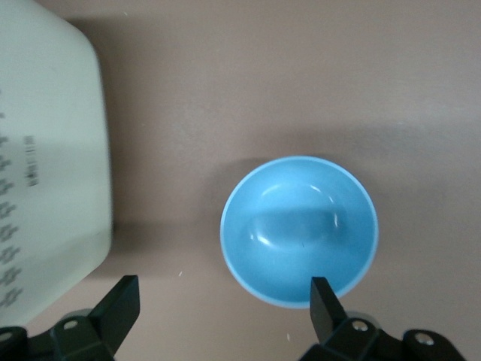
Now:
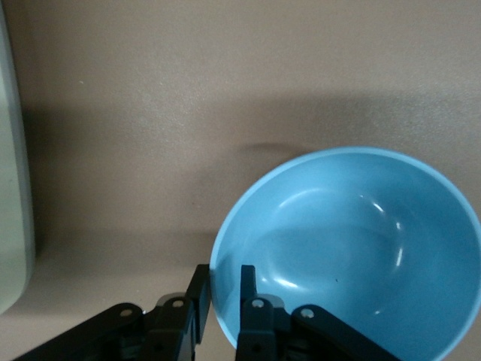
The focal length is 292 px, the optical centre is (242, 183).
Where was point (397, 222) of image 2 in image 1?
[339, 203]
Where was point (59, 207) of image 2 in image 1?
[126, 203]
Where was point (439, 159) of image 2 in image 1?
[366, 164]
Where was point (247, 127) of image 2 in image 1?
[245, 148]
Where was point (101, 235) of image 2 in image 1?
[152, 220]
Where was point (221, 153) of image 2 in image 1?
[229, 165]
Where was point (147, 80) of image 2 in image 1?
[183, 122]
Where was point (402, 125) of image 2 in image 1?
[341, 143]
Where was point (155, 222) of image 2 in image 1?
[187, 210]
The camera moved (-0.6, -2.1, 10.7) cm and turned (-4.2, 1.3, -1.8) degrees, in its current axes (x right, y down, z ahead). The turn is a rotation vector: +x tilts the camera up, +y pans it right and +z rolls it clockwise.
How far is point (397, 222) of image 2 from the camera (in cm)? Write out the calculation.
Same point in image 1: (339, 203)
Lens distortion: small
Without the rotation = (339, 203) rotated by (4.2, -1.3, 1.8) degrees = (331, 184)
Shift in x = 331 − 397 = -66 px
Pixels from centre = 331 − 242 = 89 px
Depth = (focal length × move right − pixels from centre × move ahead) / shift = (292 × (-0.6) − 89 × 10.7) / (-66) = (-175.2 − 952.3) / (-66) = -1127.5 / (-66) = 17.1 cm
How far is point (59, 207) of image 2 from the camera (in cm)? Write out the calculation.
Same point in image 1: (126, 203)
Lens distortion: small
Without the rotation = (126, 203) rotated by (4.2, -1.3, 1.8) degrees = (118, 178)
Shift in x = 118 − 59 = 59 px
Pixels from centre = 118 − 242 = -124 px
Depth = (focal length × move right − pixels from centre × move ahead) / shift = (292 × (-0.6) − (-124) × 10.7) / 59 = (-175.2 − (-1326.8)) / 59 = 1151.6 / 59 = 19.5 cm
